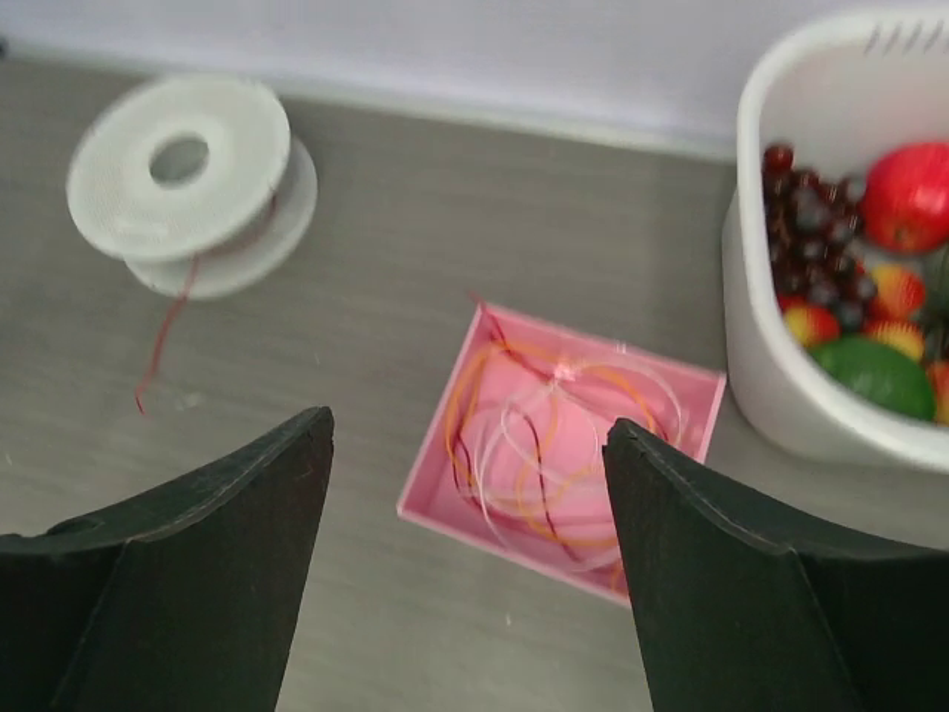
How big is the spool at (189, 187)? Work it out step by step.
Actual span ≈ 18.4 cm
Endpoints: (90, 243), (289, 133)
Span in pixels = sqrt((289 - 90)^2 + (243 - 133)^2) = 227 px
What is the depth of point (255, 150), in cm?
48.5
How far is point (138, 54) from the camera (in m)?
0.649
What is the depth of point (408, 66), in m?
0.566
